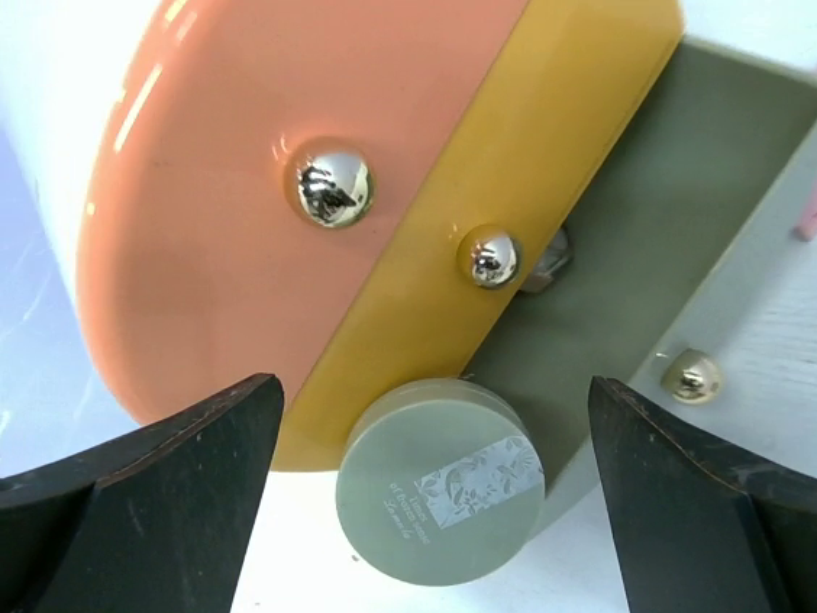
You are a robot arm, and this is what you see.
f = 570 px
Prompt: Does the round grey-green jar seen at (441, 481) measure less than 40mm from side to side?
Response: No

Prompt: Checking: how far is the round grey-green jar seen at (441, 481) from my camera right now?
Response: 200mm

